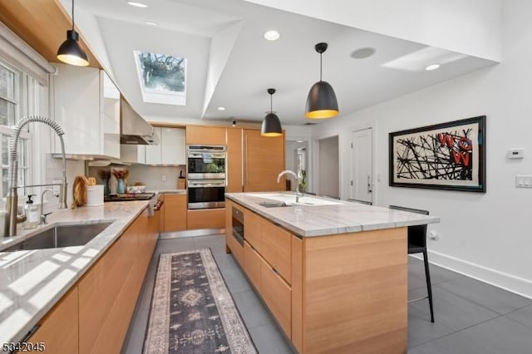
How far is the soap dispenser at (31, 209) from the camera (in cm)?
137.1
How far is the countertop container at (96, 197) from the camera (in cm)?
235.0
